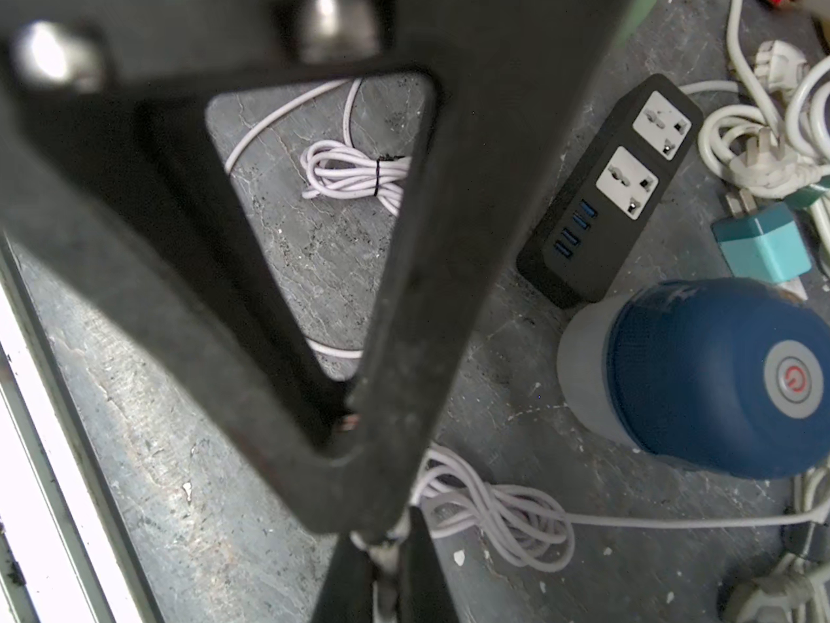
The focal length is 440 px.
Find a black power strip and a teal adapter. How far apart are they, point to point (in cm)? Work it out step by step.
Black power strip: at (609, 186), depth ≈ 27.8 cm
Teal adapter: at (760, 241), depth ≈ 29.0 cm
Offset across the image ≈ 11.0 cm
Depth offset = 29.0 − 27.8 = 1.2 cm
Total distance = √(offset across the image² + depth offset²) = √(11.0² + 1.2²) = 11.1 cm
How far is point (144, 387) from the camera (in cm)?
24.0
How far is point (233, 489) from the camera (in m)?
0.241
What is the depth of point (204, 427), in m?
0.242
